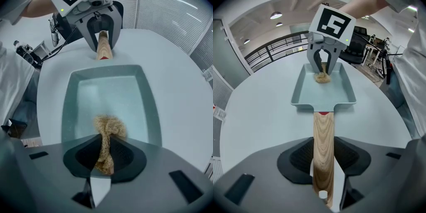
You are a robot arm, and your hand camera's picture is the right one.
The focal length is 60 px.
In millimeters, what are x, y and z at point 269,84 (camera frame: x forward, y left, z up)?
(238, 233, 100)

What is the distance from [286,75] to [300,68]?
0.252 feet

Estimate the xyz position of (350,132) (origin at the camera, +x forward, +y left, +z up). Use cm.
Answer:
(13.3, -7.4, -6.2)

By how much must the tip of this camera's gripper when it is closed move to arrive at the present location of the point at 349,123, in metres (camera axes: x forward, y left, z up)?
(0.035, -0.061, 0.012)

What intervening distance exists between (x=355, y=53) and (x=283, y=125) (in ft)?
4.817

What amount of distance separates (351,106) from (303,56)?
419mm

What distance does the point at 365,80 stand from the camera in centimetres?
21.7

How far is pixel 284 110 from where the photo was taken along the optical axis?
0.569 feet

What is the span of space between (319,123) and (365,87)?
220 millimetres

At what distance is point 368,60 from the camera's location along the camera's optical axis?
1752 mm

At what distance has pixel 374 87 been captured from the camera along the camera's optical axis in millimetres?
196

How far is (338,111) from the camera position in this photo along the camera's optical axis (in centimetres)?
16.2

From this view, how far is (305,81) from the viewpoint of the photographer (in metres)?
0.229

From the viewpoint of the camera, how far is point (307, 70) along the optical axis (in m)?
0.246

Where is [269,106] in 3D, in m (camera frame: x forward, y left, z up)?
(0.182, 0.170, 0.000)

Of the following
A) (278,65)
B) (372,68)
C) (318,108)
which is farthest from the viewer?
(372,68)

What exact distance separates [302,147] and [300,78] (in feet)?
0.668

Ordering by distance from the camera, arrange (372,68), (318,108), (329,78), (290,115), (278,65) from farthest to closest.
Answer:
(372,68)
(278,65)
(329,78)
(290,115)
(318,108)

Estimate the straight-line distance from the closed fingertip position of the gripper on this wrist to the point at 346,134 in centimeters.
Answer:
5.4

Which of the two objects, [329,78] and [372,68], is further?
[372,68]

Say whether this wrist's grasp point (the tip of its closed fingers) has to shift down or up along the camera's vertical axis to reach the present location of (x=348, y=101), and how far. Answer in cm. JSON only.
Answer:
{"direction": "up", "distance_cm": 7.0}

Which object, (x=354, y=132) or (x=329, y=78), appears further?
(x=329, y=78)

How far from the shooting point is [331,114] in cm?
11.5

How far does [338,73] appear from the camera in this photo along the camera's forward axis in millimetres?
243

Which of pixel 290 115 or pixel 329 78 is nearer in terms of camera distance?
pixel 290 115

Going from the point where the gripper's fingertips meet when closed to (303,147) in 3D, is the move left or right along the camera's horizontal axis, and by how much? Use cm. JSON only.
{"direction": "left", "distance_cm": 3.5}

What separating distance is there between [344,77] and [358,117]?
143 millimetres
